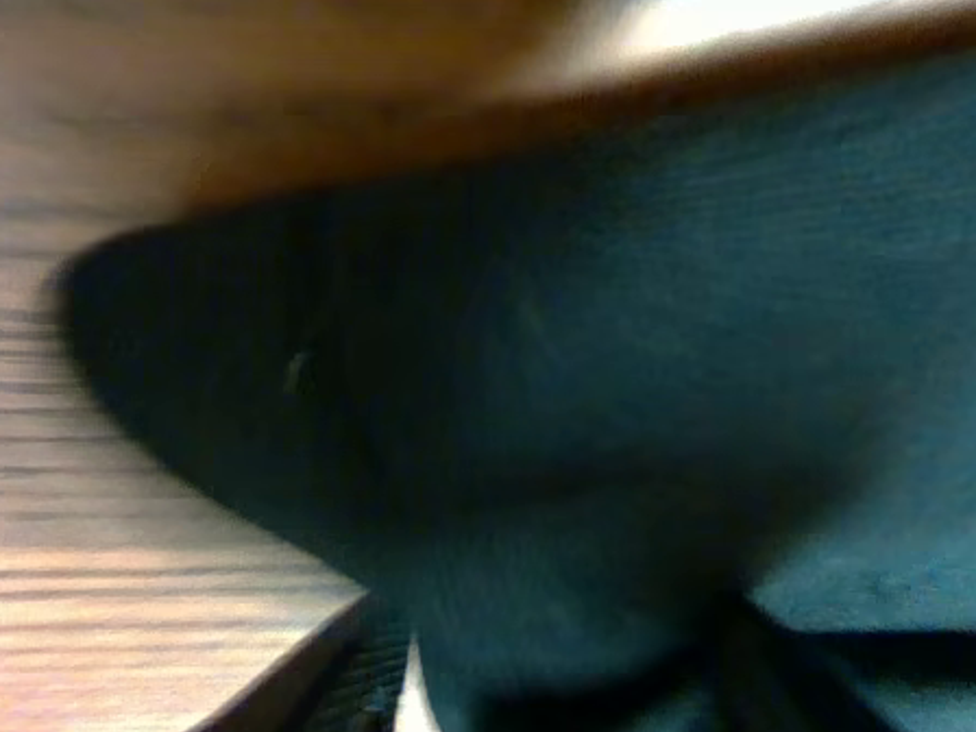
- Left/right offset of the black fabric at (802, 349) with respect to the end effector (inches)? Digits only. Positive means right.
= 1.0
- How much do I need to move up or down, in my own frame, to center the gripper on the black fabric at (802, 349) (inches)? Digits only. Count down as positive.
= -1.6
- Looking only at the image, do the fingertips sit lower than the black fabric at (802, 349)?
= yes
